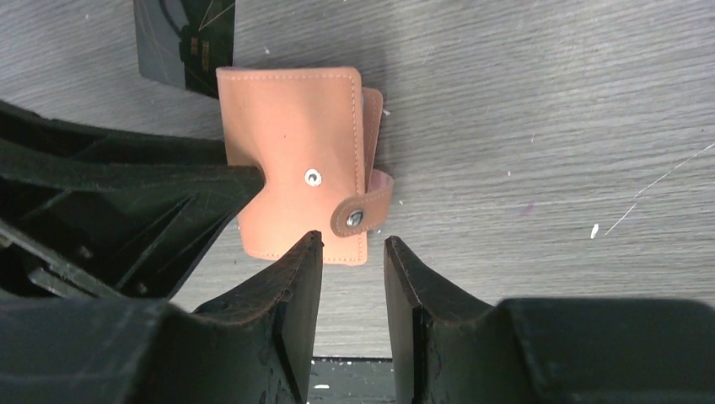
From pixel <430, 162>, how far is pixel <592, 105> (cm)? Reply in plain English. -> approx 7.4 centimeters
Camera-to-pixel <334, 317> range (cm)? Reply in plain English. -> It's about 25.3 centimeters away.
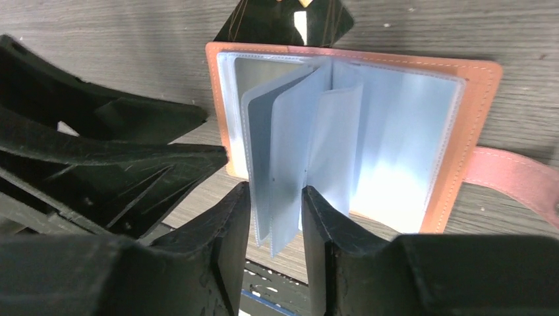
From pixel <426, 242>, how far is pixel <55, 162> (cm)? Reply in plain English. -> approx 15.8 centimeters
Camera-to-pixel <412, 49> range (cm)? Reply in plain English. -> It's about 13.3 centimeters away.
